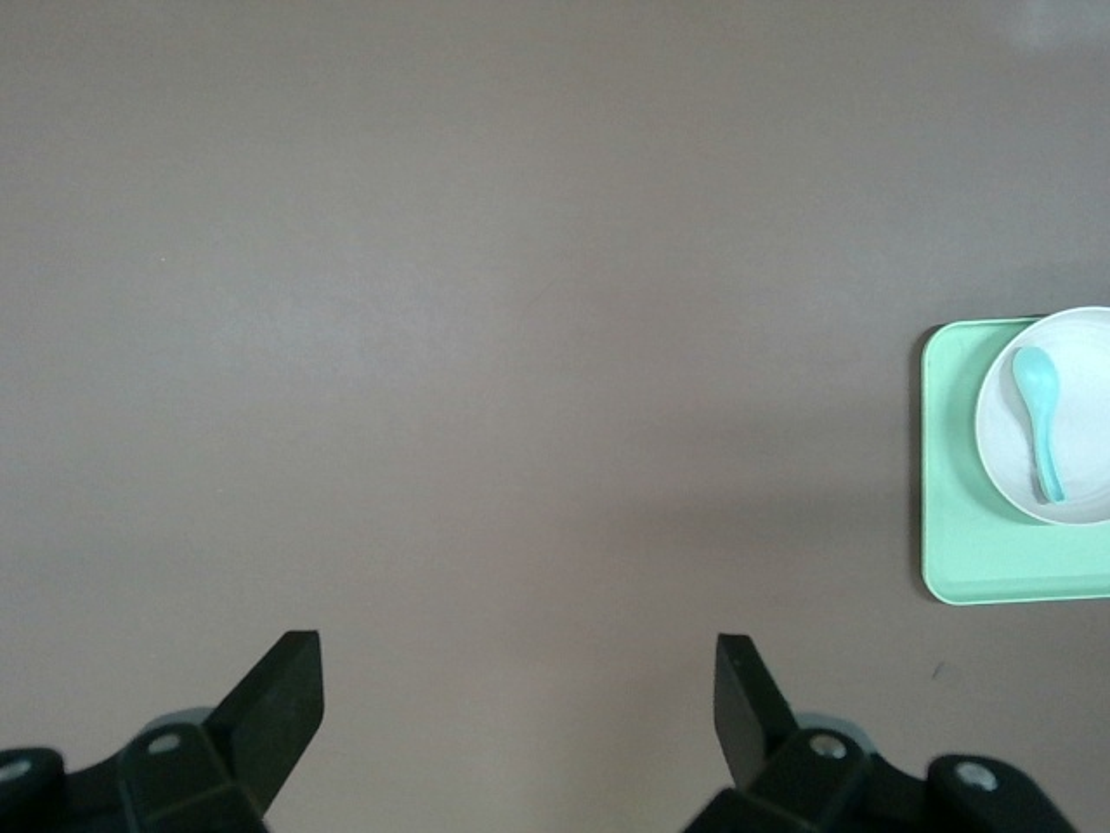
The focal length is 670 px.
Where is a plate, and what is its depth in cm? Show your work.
Position in the image: (1072, 337)
Edge pixels: (1042, 320), (1042, 519)
Span in pixels = 519 - 320 = 199 px
True span ≈ 18.2 cm
Depth = focal length × true span / span in pixels = 670 × 18.2 / 199 = 61.3 cm
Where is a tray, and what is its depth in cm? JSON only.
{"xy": [989, 554], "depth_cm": 63.2}
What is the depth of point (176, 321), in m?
0.611
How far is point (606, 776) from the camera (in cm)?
65.3
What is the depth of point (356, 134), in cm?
59.8
